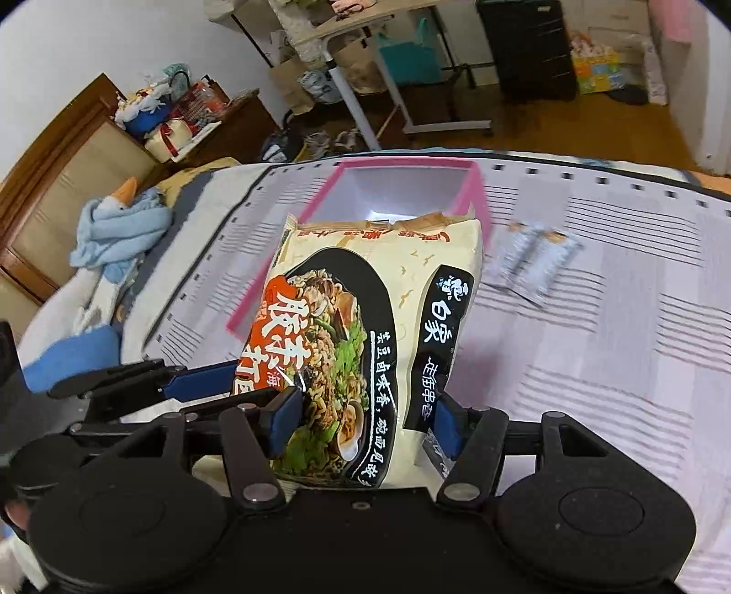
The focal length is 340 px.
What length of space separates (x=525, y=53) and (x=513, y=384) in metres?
1.399

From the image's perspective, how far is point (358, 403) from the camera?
118 mm

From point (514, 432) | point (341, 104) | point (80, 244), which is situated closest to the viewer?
point (514, 432)

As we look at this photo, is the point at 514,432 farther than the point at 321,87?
No

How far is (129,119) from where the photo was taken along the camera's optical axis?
2.922ft

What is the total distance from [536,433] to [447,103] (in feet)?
4.991

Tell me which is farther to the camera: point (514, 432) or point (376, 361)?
point (376, 361)

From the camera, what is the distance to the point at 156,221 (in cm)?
84.6

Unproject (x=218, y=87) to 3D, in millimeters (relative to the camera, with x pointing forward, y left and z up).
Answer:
(1059, 566, 925)

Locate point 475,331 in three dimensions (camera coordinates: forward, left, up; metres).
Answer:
(0.332, -0.118, -0.015)

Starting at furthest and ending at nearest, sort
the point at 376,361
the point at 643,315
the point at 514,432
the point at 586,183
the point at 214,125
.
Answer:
the point at 214,125 → the point at 586,183 → the point at 643,315 → the point at 376,361 → the point at 514,432

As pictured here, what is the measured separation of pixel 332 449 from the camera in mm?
120

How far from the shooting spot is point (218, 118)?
1.060m

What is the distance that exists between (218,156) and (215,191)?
14.33 inches

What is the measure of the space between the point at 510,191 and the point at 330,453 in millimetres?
415

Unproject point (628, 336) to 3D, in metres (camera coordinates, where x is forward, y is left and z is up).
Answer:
(0.247, -0.255, -0.018)

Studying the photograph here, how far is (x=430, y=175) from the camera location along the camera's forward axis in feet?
1.199

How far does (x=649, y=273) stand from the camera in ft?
0.846

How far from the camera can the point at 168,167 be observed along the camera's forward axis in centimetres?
108.0

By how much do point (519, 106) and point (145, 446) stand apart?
160.8 cm

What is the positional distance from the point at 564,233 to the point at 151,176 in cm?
134.6

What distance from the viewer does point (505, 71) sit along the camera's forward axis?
106.1cm

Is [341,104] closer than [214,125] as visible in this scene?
No
